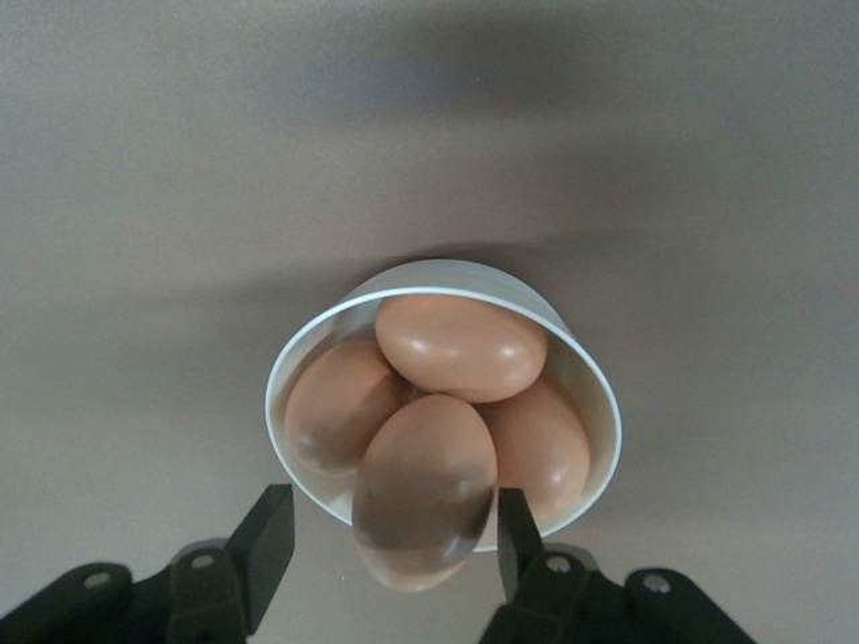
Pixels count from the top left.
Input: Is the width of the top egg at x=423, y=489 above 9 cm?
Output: nope
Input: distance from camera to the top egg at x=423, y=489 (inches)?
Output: 5.8
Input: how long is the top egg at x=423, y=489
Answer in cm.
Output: 5.9
